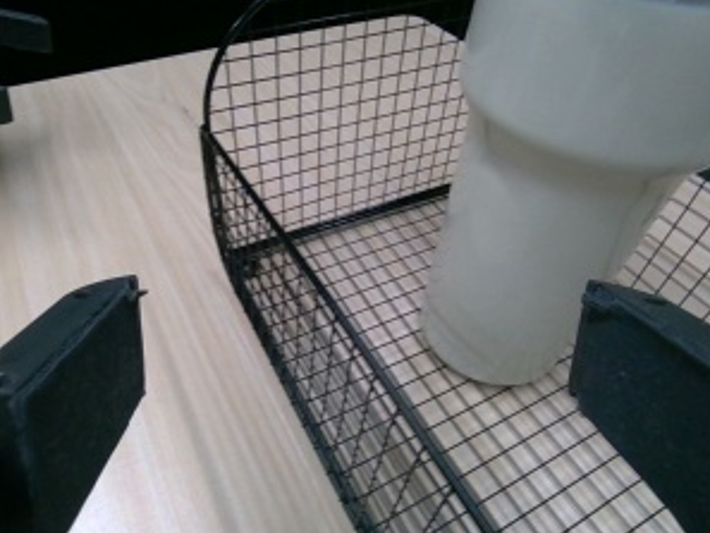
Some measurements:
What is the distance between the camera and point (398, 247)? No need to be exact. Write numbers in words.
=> thirty-five centimetres
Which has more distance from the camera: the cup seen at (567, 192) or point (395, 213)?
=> point (395, 213)
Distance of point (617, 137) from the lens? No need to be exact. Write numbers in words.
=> sixteen centimetres
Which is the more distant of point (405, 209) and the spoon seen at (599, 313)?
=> not visible
